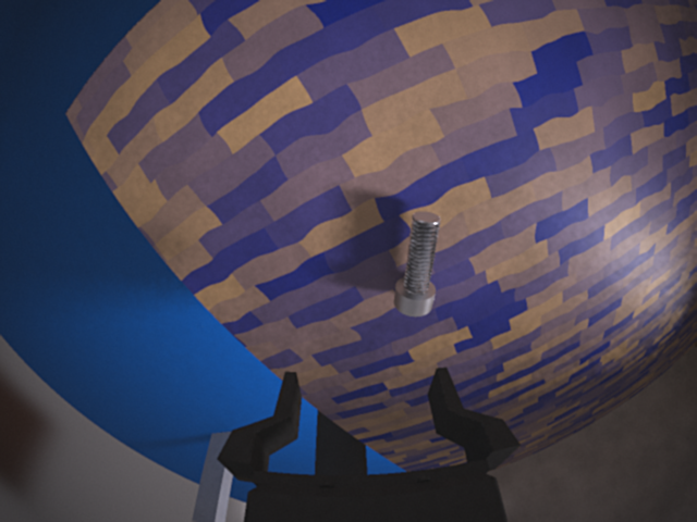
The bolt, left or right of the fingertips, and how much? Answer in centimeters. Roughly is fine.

3 to the right

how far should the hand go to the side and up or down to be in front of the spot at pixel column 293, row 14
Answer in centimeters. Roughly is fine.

3 to the left, then 17 up

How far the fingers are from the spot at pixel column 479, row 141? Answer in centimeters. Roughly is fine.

14

